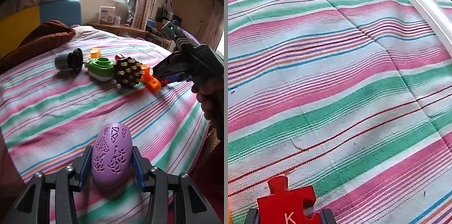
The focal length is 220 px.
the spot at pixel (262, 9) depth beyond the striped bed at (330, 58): 1.1 inches.
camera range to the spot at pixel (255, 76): 6.4 inches.
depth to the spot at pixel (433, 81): 8.1 inches.
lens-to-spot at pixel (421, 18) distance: 11.0 inches.
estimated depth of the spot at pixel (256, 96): 6.0 inches.
